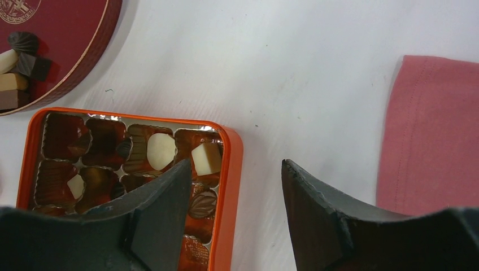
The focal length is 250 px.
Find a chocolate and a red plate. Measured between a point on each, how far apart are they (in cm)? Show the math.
Chocolate: pixel (24, 42), depth: about 27.2 cm
Red plate: pixel (72, 25), depth: about 27.5 cm
Gap in the image plane: about 5.6 cm
Depth gap = 27.5 - 27.2 = 0.3 cm
Total distance = sqrt(gap in the image plane^2 + depth gap^2) = sqrt(5.6^2 + 0.3^2) = 5.6 cm
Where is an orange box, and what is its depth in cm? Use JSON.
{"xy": [220, 245], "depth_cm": 18.7}
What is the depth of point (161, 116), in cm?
25.0
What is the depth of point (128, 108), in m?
0.26
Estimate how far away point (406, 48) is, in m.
0.21
